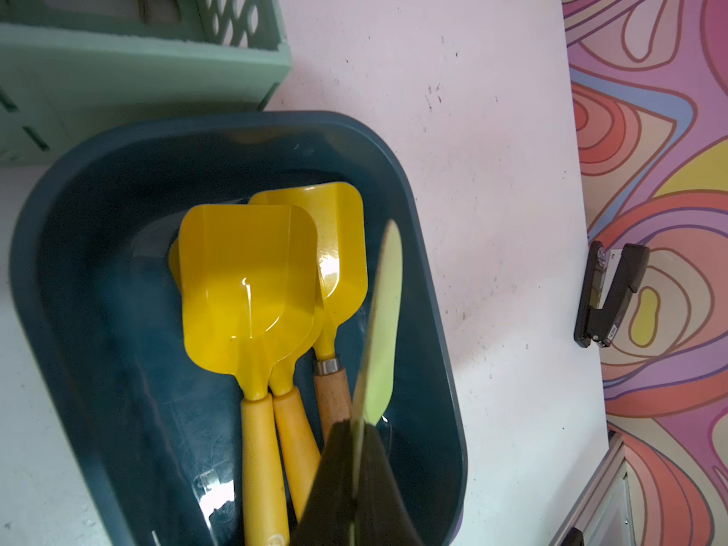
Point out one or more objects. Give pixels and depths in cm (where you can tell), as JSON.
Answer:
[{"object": "storage box", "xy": [67, 293]}, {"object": "mint file holder", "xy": [53, 71], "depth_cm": 7.8}]

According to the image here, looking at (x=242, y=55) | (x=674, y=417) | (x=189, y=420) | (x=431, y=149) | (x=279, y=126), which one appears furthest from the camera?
(x=674, y=417)

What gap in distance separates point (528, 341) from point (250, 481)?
339 millimetres

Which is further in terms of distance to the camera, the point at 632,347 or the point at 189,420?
the point at 632,347

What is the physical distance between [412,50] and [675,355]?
0.565 metres

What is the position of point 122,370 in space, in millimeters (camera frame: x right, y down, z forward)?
(-114, 43, 138)

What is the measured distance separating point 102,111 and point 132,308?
8.6cm

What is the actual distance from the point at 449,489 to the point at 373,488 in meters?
0.168

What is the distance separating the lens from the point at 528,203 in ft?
1.247

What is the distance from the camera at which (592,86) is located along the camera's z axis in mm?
488

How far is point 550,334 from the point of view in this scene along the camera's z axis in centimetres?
41.3

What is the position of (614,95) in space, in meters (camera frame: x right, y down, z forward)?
(0.373, -0.249, 0.471)

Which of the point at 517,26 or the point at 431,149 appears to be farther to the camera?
the point at 517,26

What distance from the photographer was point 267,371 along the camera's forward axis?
0.562 ft

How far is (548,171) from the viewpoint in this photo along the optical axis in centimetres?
41.1

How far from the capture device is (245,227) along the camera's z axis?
0.475 feet

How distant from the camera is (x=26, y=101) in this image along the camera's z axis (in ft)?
0.283

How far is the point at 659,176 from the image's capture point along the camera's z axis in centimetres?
45.4
